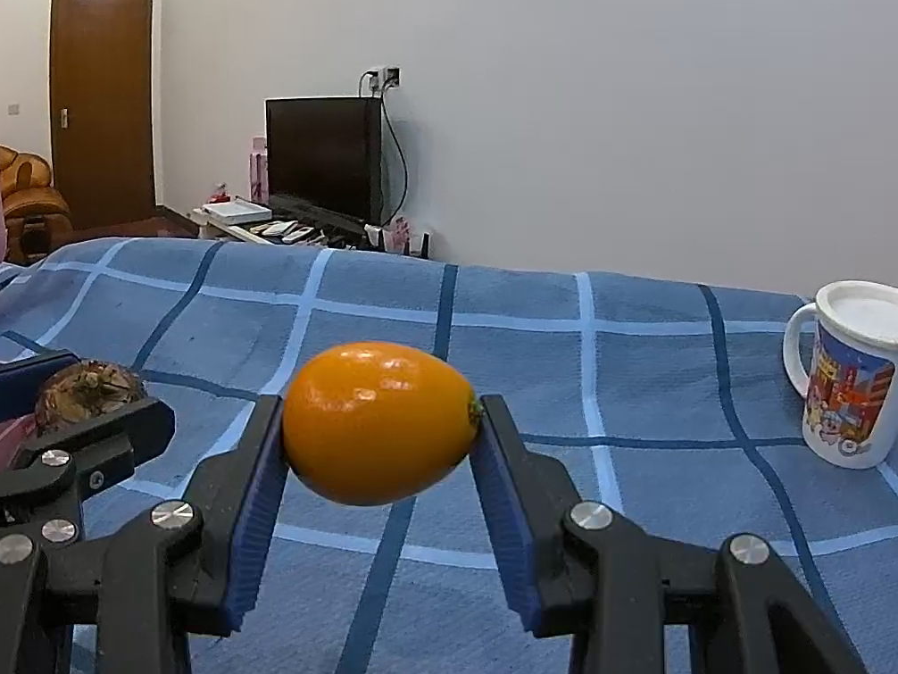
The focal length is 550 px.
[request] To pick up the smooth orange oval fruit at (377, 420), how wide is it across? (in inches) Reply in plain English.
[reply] It measures about 1.5 inches.
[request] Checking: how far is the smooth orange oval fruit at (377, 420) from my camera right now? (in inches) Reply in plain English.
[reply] It's roughly 3.9 inches from the lens.
